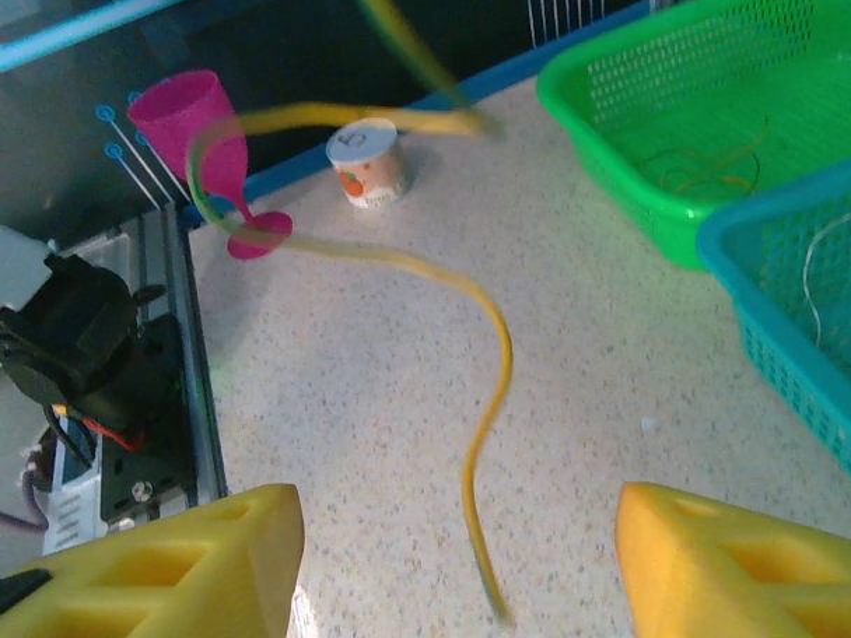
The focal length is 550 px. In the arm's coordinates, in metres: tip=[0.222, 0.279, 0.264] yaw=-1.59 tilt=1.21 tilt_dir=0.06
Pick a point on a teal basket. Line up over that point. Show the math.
Teal basket: at (834, 371)
Going straight down, the gripper lands: below the image
Error right in the image ≈ 0.146 m
Error up in the image ≈ 0.108 m
Image right, in the arm's axes = (cos(yaw), sin(yaw)) = (cos(-1.59), sin(-1.59)) = (-0.019, -1.000)
Image up, in the arm's axes = (-sin(yaw), cos(yaw)) = (1.000, -0.019)
Move = error right * image right + error up * image up = 0.146 * (-0.019, -1.000) + 0.108 * (1.000, -0.019) = (0.105, -0.148) m
Goal = tip + move = (0.222, 0.279) + (0.105, -0.148) = (0.327, 0.131) m
Length of the move = sqrt(0.105^2 + (-0.148)^2) = 0.181 m
Lined up before the move (within 0.02 m)? 0.181 >= 0.02, so no
